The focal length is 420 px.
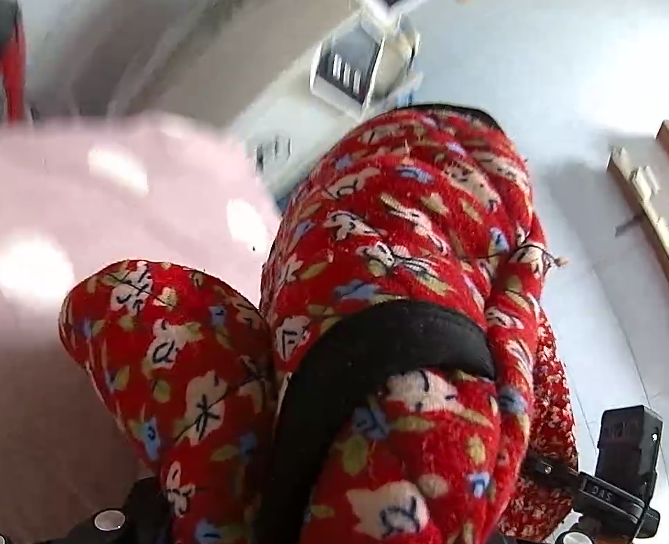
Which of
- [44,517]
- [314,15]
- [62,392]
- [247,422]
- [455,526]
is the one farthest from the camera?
[314,15]

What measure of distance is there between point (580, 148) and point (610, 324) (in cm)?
74.1

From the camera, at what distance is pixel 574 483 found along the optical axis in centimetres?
25.2

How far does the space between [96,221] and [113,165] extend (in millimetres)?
96

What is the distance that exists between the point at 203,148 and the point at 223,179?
5.8 centimetres

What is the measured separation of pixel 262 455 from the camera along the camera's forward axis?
0.087 metres

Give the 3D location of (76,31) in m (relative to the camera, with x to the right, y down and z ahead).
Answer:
(-0.639, -0.663, 0.816)

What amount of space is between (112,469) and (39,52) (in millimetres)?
1103

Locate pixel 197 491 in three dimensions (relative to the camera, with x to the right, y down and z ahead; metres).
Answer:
(-0.030, 0.048, 0.080)

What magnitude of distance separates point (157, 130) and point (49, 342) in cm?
34.7

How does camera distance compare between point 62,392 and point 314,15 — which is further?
point 314,15

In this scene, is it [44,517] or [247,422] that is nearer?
[247,422]

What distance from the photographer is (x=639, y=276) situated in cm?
144.4

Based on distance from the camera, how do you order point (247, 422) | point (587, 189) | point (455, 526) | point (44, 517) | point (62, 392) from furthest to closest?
point (587, 189) > point (62, 392) > point (44, 517) > point (247, 422) > point (455, 526)

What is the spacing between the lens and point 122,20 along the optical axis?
0.868 meters

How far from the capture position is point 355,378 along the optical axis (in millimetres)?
69

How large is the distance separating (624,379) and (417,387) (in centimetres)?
192.4

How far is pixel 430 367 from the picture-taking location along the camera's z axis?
0.071 metres

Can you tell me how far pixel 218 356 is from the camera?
0.337 ft

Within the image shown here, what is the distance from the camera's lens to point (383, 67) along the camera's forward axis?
901 millimetres

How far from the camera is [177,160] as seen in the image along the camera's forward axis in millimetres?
530

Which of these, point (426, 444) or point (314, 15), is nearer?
point (426, 444)

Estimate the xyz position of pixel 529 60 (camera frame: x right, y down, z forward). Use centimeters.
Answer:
(86.7, -94.5, 153.6)
